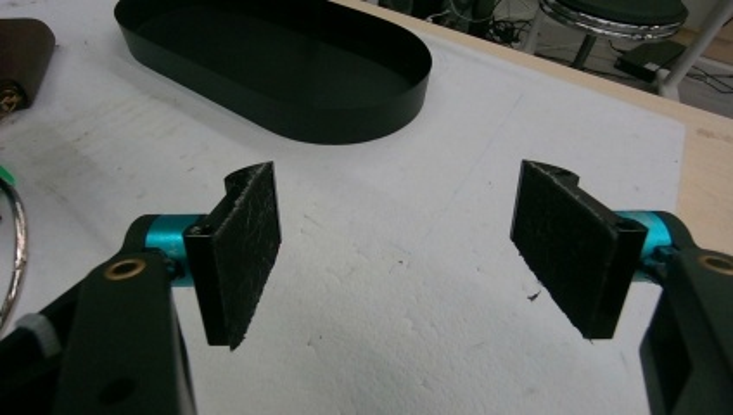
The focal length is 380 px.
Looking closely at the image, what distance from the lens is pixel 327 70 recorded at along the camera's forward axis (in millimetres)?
330

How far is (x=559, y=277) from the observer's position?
0.091m

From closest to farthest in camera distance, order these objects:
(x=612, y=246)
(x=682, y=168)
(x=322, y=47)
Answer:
1. (x=612, y=246)
2. (x=682, y=168)
3. (x=322, y=47)

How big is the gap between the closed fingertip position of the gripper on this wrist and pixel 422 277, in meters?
0.090

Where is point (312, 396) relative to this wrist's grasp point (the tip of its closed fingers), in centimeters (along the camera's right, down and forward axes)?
(-3.1, 7.1, 4.1)

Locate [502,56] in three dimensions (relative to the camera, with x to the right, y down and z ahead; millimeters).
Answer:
(139, -154, 382)

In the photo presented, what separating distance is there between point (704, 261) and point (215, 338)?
9.6 centimetres

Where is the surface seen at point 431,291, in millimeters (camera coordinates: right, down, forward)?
(33, 43, 189)

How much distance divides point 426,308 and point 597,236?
0.115m

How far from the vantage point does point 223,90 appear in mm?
269

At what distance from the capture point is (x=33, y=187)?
220 mm

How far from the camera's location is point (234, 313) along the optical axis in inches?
3.22

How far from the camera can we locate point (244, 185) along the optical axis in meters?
0.092

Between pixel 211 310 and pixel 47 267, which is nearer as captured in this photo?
pixel 211 310

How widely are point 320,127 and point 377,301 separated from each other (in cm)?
12.5

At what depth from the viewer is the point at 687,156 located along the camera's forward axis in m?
0.290

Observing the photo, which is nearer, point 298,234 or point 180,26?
point 298,234

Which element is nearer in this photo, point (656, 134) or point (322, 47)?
point (656, 134)

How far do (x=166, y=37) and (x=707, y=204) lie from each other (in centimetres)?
46.1

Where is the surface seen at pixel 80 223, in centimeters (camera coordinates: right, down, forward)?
(-15.7, 0.9, 20.4)

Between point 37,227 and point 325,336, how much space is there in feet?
0.556

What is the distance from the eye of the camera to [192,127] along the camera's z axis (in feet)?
0.872

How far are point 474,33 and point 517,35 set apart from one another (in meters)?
0.356

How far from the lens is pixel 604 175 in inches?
10.09

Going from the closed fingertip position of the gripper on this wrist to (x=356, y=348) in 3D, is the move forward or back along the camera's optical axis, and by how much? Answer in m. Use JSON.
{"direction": "forward", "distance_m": 0.056}

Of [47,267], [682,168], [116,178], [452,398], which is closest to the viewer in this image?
[452,398]

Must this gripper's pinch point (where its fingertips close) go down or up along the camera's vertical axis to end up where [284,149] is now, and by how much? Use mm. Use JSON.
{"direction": "up", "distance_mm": 45}
